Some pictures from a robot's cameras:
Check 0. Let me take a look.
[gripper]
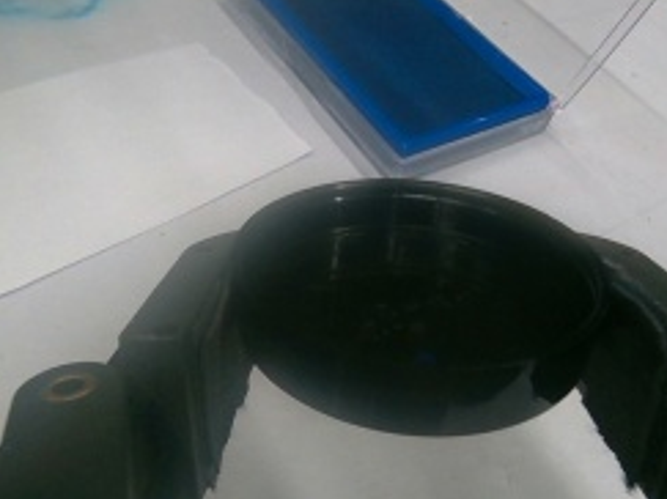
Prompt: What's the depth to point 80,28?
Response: 0.254 m.

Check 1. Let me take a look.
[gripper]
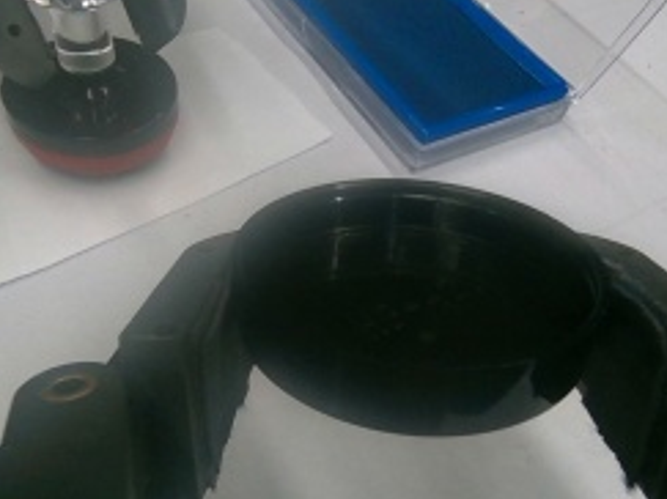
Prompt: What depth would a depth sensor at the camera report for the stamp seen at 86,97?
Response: 0.175 m.

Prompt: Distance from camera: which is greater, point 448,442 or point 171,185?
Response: Point 171,185.

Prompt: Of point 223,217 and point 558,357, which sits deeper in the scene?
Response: Point 223,217.

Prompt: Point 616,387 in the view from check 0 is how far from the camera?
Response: 0.085 m.

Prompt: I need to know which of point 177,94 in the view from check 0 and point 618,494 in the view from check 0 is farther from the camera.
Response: Point 177,94 in the view from check 0.

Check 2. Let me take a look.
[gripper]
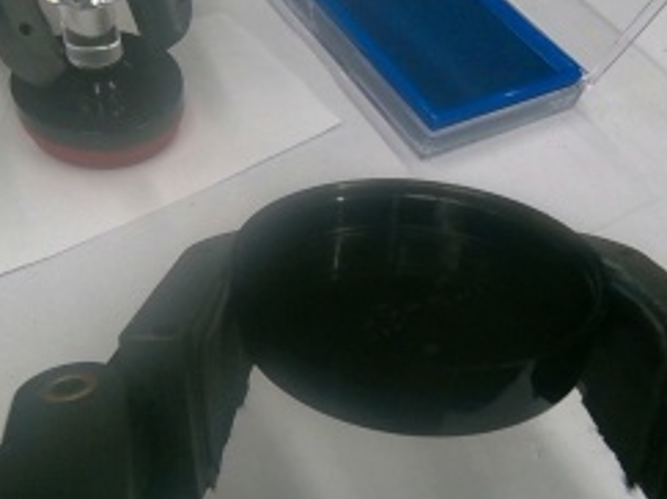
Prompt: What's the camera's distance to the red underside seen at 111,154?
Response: 0.190 m.

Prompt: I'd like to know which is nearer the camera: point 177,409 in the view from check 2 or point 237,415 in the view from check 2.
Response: Point 177,409 in the view from check 2.

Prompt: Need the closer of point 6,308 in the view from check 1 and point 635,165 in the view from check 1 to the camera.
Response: Point 6,308 in the view from check 1.

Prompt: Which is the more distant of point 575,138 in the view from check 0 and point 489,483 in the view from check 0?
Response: Point 575,138 in the view from check 0.

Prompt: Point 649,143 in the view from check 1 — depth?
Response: 0.265 m.

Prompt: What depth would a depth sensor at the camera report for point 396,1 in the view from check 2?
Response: 0.256 m.

